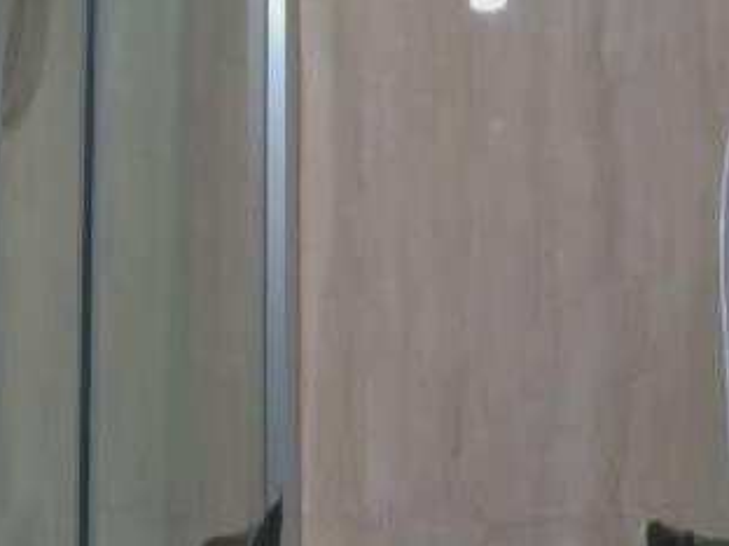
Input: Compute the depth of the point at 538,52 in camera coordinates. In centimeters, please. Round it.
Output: It's 85 centimeters away.
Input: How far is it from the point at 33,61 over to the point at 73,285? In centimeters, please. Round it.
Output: It's about 10 centimeters.
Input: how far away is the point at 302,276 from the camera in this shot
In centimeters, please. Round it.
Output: Roughly 86 centimeters from the viewpoint.
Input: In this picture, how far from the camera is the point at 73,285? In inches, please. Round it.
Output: It's about 18 inches away.
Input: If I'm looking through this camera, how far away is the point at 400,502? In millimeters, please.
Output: Around 807 millimeters.
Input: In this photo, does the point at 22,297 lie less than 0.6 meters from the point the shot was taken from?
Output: yep
